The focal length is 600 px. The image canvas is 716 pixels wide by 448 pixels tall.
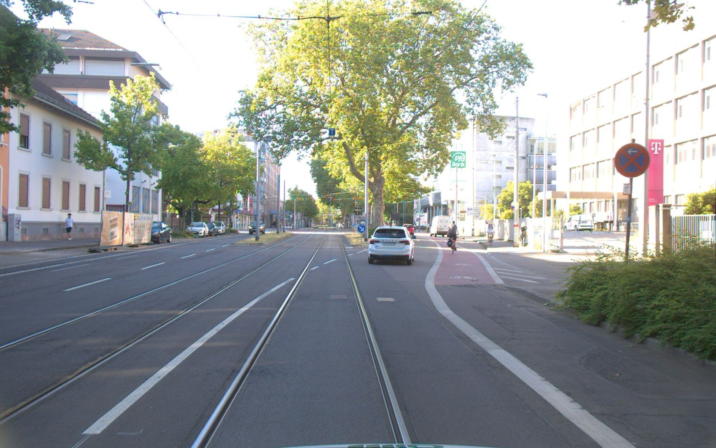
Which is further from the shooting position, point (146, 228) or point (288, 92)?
point (288, 92)

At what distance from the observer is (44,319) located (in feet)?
31.4

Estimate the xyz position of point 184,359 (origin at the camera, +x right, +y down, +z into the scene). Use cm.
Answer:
(-201, 148, 674)

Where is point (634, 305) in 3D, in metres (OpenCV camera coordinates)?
(4.00, 1.19, 8.92)

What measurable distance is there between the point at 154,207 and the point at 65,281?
159 feet

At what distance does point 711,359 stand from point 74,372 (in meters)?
6.96

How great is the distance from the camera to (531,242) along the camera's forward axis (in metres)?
37.8

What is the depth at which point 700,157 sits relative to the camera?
60670mm

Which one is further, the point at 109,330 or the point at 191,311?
the point at 191,311

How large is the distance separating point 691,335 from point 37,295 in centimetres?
1203

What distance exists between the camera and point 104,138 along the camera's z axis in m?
39.4

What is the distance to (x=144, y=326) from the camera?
8.87 meters

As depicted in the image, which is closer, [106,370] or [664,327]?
[106,370]

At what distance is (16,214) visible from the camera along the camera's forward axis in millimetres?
33276

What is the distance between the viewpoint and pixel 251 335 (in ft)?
27.4

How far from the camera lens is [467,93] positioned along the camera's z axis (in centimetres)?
5397

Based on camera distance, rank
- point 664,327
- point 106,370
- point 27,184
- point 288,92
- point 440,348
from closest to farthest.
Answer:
point 106,370
point 440,348
point 664,327
point 27,184
point 288,92

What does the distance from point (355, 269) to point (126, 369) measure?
14.5m

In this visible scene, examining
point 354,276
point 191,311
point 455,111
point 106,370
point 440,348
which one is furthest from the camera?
point 455,111

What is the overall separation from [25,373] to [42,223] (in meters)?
34.3

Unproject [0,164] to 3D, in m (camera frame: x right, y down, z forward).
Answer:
(-19.10, -2.80, 31.65)

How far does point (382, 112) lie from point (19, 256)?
36257 mm

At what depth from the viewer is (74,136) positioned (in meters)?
41.0
